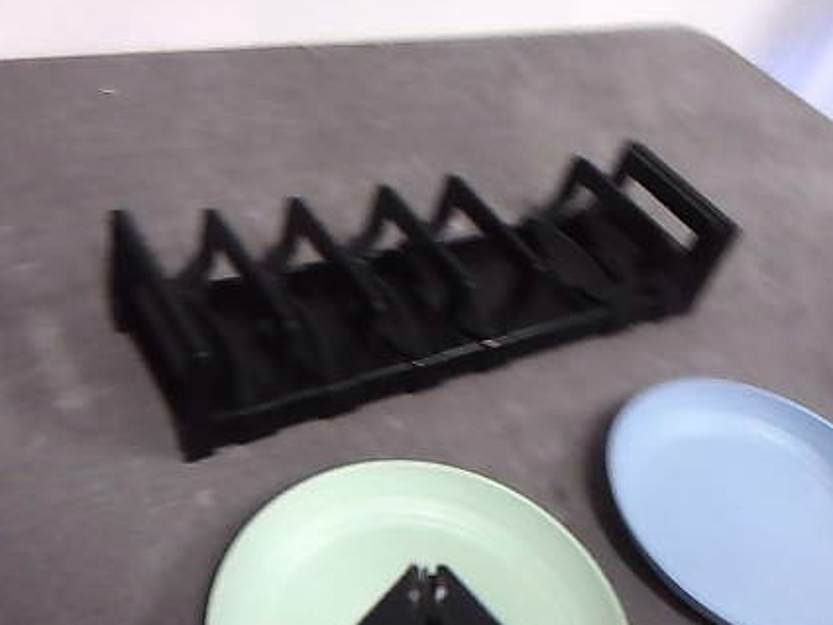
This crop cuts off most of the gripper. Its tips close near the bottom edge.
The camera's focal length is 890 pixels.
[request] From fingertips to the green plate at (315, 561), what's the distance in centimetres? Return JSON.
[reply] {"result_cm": 31.8}
